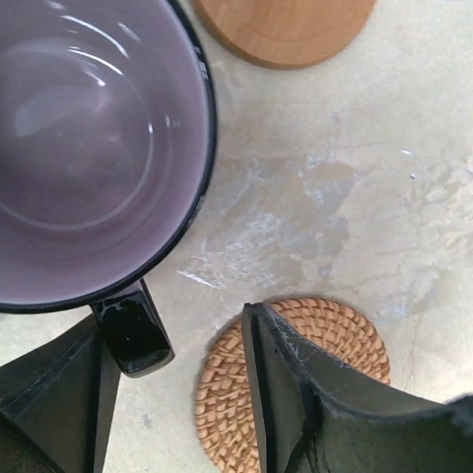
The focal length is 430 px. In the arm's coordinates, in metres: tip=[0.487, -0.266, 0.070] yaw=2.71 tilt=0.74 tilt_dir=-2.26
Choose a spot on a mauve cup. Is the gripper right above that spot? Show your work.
Mauve cup: pixel (6, 118)
Where the gripper would land: (167, 281)
Error right in the picture ≈ -0.063 m
Error up in the picture ≈ 0.070 m
Picture right, in the arm's axes = (cos(yaw), sin(yaw)) = (cos(2.71), sin(2.71)) = (-0.908, 0.418)
Picture up, in the arm's axes = (-sin(yaw), cos(yaw)) = (-0.418, -0.908)
Move = error right × picture right + error up × picture up = -0.063 × (-0.908, 0.418) + 0.070 × (-0.418, -0.908) = (0.028, -0.090) m
Goal = tip + move = (0.487, -0.266) + (0.028, -0.090) = (0.515, -0.356) m
Length of the move = √(0.028² + (-0.090)²) = 0.094 m
Lined up (within 0.02 m)? 0.094 ≥ 0.02, so no
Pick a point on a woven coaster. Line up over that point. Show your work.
Woven coaster: pixel (328, 322)
Where the gripper would land: (167, 281)
Error right in the picture ≈ 0.082 m
Error up in the picture ≈ -0.024 m
Picture right, in the arm's axes = (cos(yaw), sin(yaw)) = (cos(2.71), sin(2.71)) = (-0.908, 0.418)
Picture up, in the arm's axes = (-sin(yaw), cos(yaw)) = (-0.418, -0.908)
Move = error right × picture right + error up × picture up = 0.082 × (-0.908, 0.418) + (-0.024) × (-0.418, -0.908) = (-0.064, 0.056) m
Goal = tip + move = (0.487, -0.266) + (-0.064, 0.056) = (0.423, -0.210) m
Length of the move = √((-0.064)² + 0.056²) = 0.085 m
Lined up before moving (within 0.02 m)? 0.085 ≥ 0.02, so no
